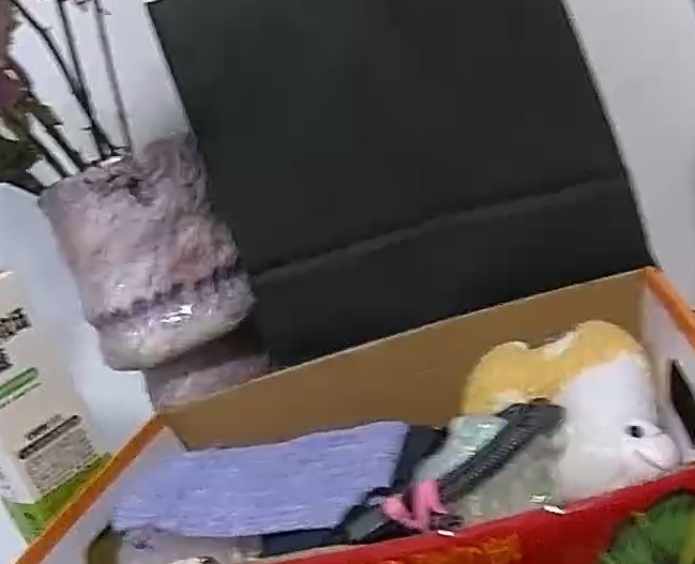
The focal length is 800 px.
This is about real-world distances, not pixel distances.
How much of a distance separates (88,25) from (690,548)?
0.489 m

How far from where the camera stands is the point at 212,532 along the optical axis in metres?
0.364

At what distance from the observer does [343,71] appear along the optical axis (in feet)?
1.550

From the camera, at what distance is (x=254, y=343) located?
0.571m

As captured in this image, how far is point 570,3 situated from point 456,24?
0.435 ft

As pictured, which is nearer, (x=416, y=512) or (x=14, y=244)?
(x=416, y=512)

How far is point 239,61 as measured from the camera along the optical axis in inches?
19.27

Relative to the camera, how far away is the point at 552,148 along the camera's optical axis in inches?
17.41

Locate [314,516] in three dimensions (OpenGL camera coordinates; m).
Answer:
(-0.015, -0.107, -0.353)

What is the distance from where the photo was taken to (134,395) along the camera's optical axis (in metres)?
0.701

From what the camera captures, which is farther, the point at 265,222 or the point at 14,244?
the point at 14,244

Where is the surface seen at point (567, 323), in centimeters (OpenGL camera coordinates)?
(12.4, -2.0, -44.2)

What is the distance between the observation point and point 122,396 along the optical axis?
706 mm

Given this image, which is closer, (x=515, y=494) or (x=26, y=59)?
(x=515, y=494)

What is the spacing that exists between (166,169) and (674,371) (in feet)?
1.139

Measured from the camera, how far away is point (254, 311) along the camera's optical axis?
1.860ft

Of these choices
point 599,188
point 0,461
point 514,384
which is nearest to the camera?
point 514,384

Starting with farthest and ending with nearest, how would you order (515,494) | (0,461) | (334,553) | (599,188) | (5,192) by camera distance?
(5,192) > (0,461) > (599,188) > (515,494) > (334,553)

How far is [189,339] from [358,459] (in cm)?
18.8

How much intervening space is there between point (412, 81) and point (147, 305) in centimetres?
22.9

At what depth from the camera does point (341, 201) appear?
0.493m

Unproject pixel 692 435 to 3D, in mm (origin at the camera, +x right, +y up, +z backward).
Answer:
(148, -58, -314)

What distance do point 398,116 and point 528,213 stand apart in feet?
0.308
